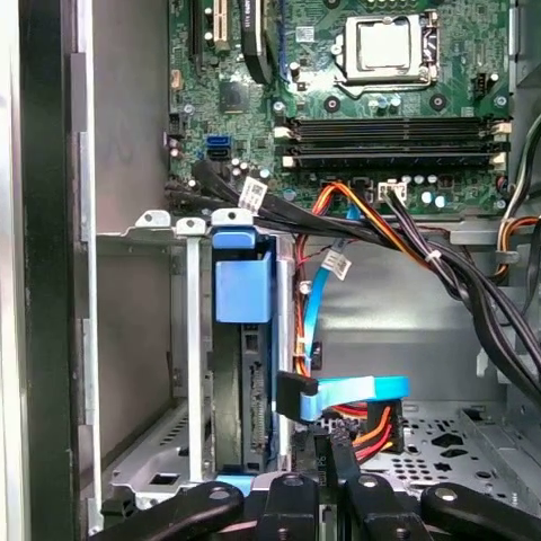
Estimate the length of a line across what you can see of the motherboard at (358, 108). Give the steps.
True size ~ 24.2 cm
Edge pixels: (170, 108), (508, 108)
Size in the image = 508 - 170 = 338 px
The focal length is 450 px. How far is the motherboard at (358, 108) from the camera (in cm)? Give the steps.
Distance = focal length * true size / size in the image = 450 * 24.2 / 338 = 32.2 cm
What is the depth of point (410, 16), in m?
0.308
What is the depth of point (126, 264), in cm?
26.7
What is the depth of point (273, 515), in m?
0.095
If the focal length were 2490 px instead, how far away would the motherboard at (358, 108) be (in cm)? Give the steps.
Distance = focal length * true size / size in the image = 2490 * 24.2 / 338 = 178.3 cm
